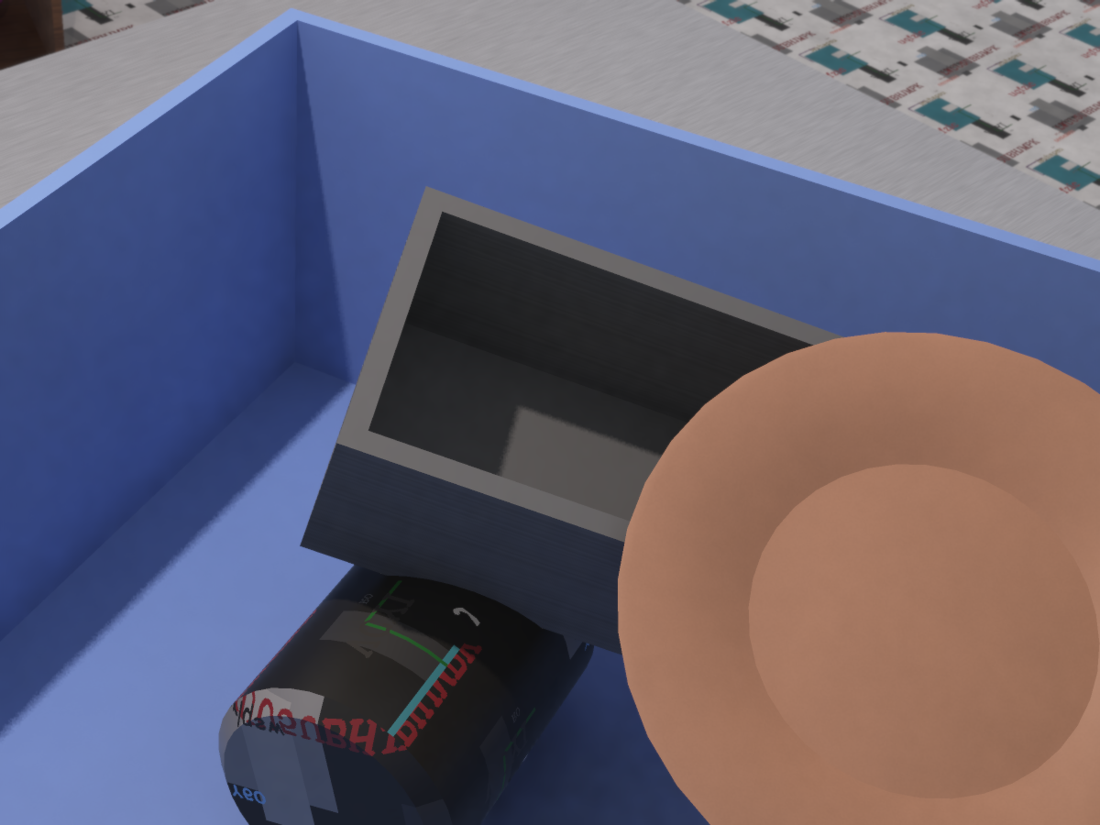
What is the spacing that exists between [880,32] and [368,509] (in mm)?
2352

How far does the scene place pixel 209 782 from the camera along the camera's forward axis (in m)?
0.658

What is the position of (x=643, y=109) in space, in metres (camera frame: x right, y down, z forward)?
(0.053, -0.169, 1.067)

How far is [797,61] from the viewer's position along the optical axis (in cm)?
112.9

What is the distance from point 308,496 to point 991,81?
212.6 centimetres

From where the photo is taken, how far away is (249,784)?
1.997 ft

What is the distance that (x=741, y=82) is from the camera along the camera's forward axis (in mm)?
1102

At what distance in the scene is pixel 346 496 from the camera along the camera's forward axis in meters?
0.590

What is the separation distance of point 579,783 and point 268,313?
0.257 m

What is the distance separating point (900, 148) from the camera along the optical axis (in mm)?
1058

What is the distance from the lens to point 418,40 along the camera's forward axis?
1108 millimetres

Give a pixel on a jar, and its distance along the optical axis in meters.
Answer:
(395, 708), 0.580 meters

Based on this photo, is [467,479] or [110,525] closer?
[467,479]

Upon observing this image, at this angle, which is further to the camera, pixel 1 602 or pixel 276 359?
pixel 276 359

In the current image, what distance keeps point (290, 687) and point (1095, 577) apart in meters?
0.247

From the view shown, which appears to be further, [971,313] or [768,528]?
[971,313]

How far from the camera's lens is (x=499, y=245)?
0.627 metres

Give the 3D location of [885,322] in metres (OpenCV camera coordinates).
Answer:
(0.123, -0.033, 0.703)
